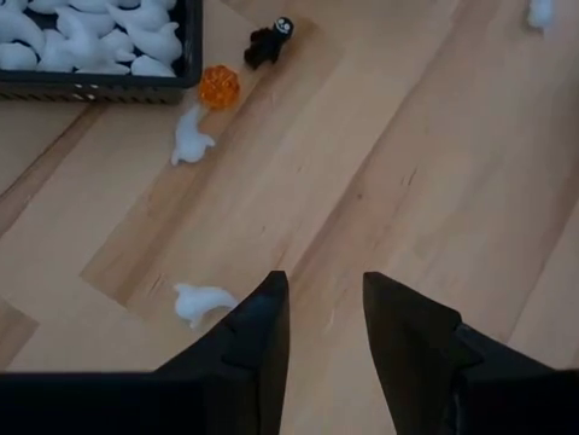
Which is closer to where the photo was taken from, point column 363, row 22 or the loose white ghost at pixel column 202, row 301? the loose white ghost at pixel column 202, row 301
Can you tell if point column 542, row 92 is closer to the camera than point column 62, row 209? no
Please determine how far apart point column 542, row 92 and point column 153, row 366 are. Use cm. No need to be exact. 31 cm
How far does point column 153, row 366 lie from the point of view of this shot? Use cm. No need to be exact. 21 cm
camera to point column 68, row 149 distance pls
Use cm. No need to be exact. 21 cm
